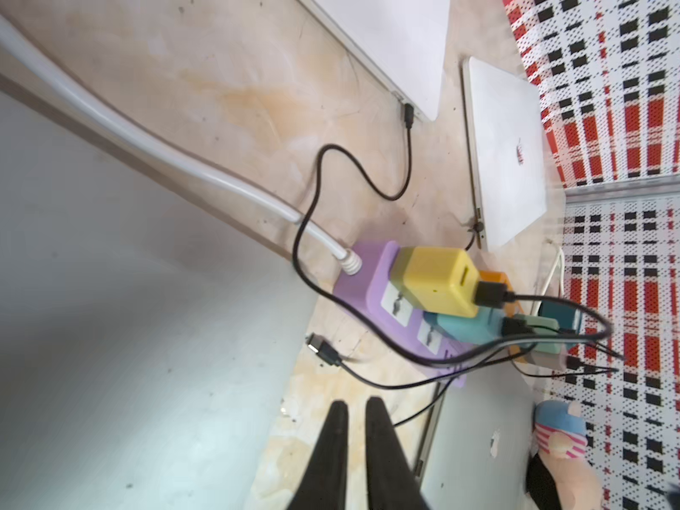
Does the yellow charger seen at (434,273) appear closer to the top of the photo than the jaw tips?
Yes.
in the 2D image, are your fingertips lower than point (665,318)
Yes.
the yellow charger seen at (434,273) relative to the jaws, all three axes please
Right by 0.046 metres, then up by 0.004 metres, then forward by 0.080 metres.
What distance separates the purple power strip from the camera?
0.179 metres.
